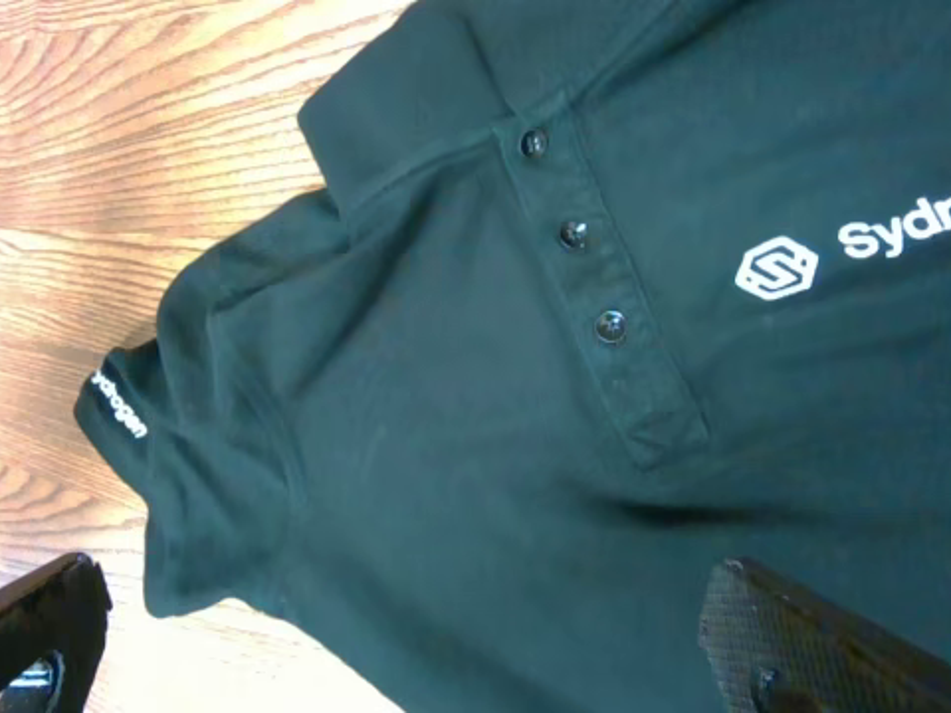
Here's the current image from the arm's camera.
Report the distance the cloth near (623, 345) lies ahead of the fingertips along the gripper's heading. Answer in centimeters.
Measured along the approach axis, the fingertips are short of the cloth near (623, 345) by 13.5 centimetres.
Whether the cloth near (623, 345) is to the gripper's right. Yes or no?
Yes
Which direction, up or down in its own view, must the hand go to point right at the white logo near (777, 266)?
For pointing at the white logo near (777, 266), the required shift in the wrist image is up.
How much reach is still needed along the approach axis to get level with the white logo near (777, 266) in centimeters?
The axial distance from the jaws to the white logo near (777, 266) is 12.8 centimetres.
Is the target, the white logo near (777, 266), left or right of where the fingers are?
To center on the white logo near (777, 266), the arm must translate right.
